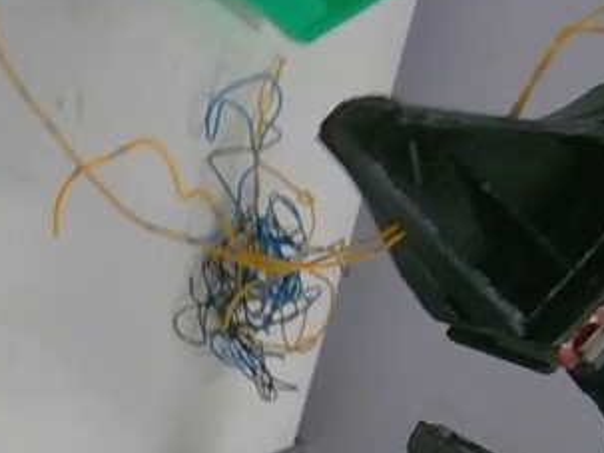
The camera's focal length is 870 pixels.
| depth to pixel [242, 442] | 706 millimeters |
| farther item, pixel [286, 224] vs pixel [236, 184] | pixel [286, 224] |
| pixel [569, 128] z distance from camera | 275 millimeters |
